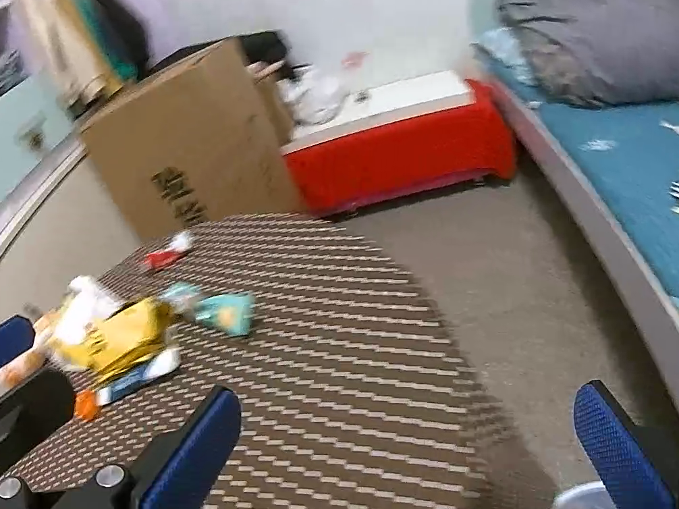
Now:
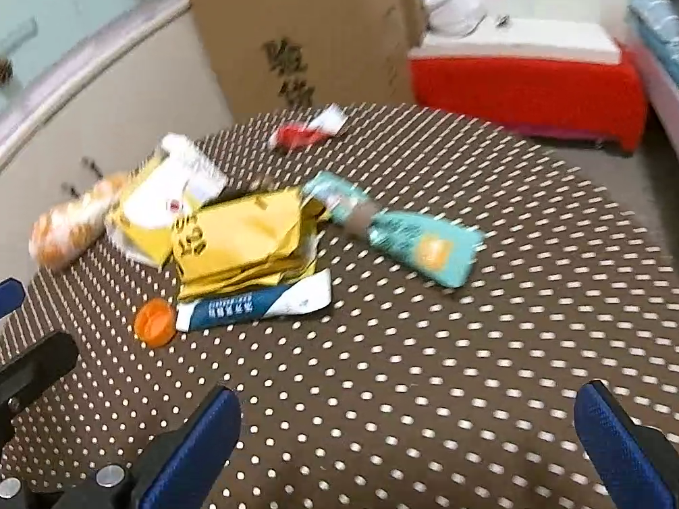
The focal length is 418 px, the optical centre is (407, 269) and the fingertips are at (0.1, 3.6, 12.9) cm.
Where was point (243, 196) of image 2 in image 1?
[125, 308]
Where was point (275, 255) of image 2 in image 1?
[144, 342]
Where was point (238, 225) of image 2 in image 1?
[122, 327]
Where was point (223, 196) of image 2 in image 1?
[117, 312]
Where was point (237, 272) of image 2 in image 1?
[126, 358]
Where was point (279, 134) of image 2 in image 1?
[148, 260]
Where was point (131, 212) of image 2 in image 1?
[61, 336]
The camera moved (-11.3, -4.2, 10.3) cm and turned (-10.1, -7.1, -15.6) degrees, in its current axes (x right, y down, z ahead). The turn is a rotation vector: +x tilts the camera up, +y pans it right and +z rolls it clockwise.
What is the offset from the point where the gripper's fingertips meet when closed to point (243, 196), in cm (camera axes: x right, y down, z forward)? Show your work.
In image 1: (125, 308)
Lens distortion: too large to triangulate
Depth ≈ 27.4 cm
Right of the camera ≈ -11.6 cm
Down from the camera ≈ -5.1 cm
Offset = (right, down, depth) − fingertips = (-11.6, -5.1, 27.4) − (0.1, 3.6, 12.9) = (-11.7, -8.7, 14.5) cm
Would the fingertips close on that exact spot? no
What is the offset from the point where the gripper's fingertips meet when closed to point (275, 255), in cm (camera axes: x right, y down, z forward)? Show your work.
In image 1: (144, 342)
Lens distortion: too large to triangulate
Depth ≈ 22.1 cm
Right of the camera ≈ -7.3 cm
Down from the camera ≈ -0.8 cm
Offset = (right, down, depth) − fingertips = (-7.3, -0.8, 22.1) − (0.1, 3.6, 12.9) = (-7.4, -4.4, 9.2) cm
Would the fingertips close on that exact spot? no
